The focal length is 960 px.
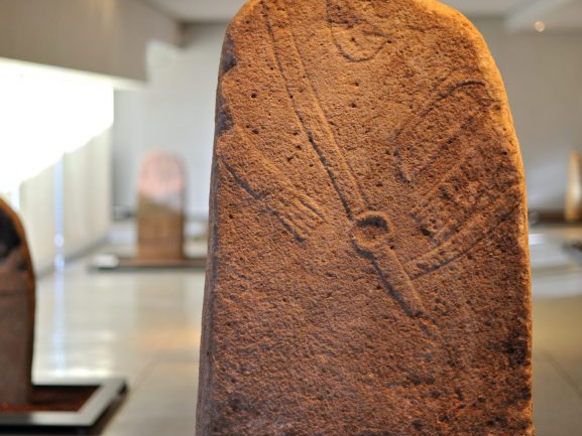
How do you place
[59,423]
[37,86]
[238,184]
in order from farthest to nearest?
[37,86] → [59,423] → [238,184]

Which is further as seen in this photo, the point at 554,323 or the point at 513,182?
the point at 554,323

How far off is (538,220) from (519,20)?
3020mm

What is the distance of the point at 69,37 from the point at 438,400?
6537 mm

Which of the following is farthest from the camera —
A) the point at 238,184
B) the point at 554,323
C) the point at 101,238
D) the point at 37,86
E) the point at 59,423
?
the point at 101,238

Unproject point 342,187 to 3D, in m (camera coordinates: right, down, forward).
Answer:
(0.16, -0.09, 3.01)

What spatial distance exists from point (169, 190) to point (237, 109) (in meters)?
8.42

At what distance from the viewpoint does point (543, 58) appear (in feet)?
46.7

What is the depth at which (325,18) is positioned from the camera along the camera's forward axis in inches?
120

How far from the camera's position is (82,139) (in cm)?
1290

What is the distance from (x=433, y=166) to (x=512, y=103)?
12464 millimetres

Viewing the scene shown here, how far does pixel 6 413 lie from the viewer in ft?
17.3

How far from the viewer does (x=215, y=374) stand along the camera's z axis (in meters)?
3.00

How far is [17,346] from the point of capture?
545 cm

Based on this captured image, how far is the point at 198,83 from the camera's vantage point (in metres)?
16.1

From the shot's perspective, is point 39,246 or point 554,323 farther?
point 39,246

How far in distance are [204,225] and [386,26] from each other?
494 inches

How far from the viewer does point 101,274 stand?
10.9m

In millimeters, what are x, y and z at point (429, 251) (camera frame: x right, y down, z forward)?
(433, 104, 3022)

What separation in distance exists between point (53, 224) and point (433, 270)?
9.12m

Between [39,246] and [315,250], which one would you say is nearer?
[315,250]

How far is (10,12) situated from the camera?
7137 millimetres

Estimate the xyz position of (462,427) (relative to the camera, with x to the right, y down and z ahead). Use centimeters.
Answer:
(54, 66, 305)
